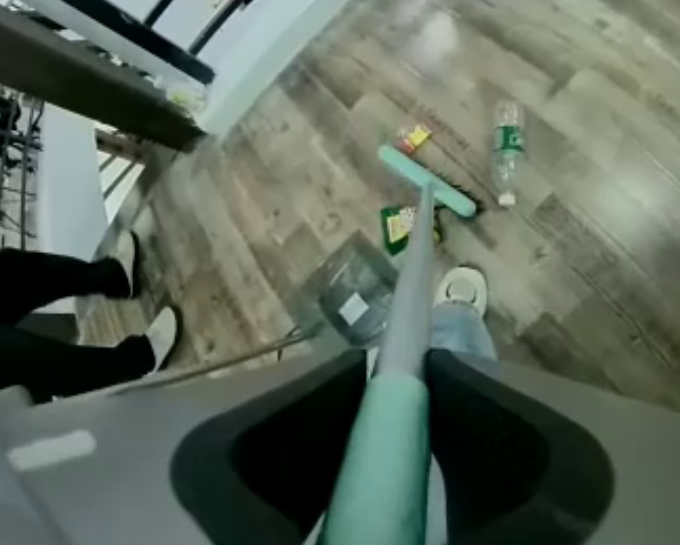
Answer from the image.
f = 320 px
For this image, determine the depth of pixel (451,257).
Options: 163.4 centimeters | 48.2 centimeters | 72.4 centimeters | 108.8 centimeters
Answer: 72.4 centimeters
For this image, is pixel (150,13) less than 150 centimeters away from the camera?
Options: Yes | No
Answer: Yes
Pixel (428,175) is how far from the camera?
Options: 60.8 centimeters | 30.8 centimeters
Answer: 60.8 centimeters
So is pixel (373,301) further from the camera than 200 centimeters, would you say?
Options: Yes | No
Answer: No
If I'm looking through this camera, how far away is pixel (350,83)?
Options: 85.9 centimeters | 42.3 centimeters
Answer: 85.9 centimeters
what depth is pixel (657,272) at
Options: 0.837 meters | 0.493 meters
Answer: 0.493 meters
